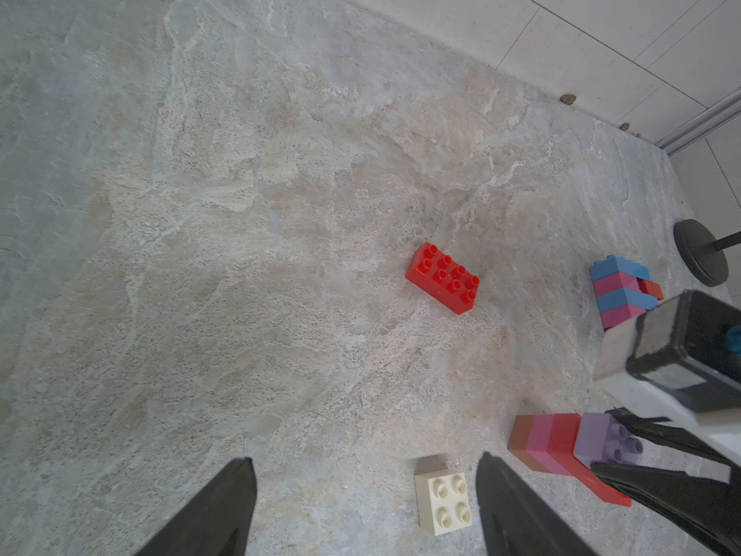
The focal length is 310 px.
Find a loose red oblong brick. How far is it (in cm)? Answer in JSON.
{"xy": [443, 278], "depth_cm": 26.0}
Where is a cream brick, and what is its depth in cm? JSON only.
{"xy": [443, 496], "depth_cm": 21.1}
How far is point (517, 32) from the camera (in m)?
0.44
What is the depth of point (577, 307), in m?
0.35
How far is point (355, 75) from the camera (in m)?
0.33
